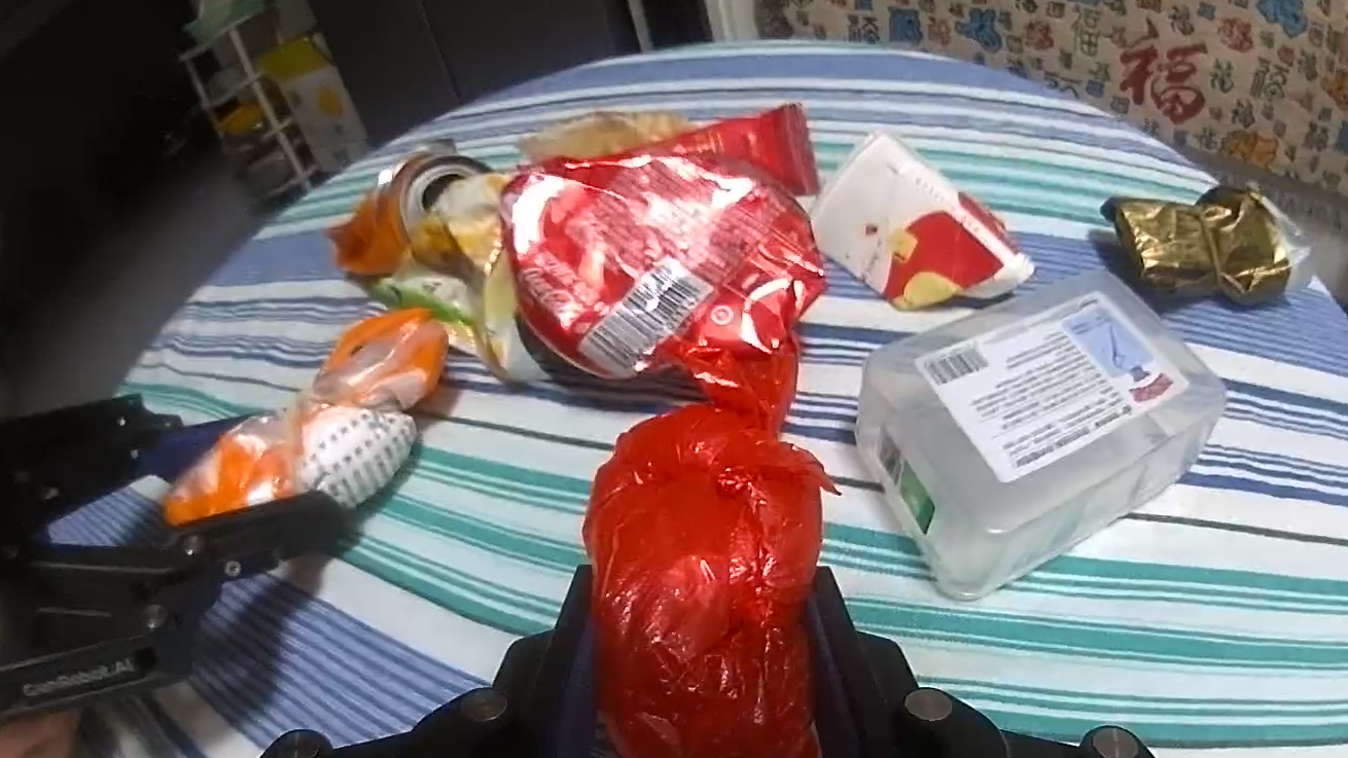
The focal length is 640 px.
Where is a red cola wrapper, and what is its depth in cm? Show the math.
Pixel: (662, 254)
Edges: (518, 308), (821, 261)
Apparent size = √((821 − 518)² + (308 − 261)²) = 307 px
Real size ≈ 8.8 cm
Depth = focal length × real size ÷ apparent size = 640 × 8.8 ÷ 307 = 18.3 cm
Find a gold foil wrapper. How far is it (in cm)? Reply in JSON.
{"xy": [1233, 245], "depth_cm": 16.4}
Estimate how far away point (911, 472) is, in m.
0.14
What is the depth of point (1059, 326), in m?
0.14
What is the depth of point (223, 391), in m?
0.25
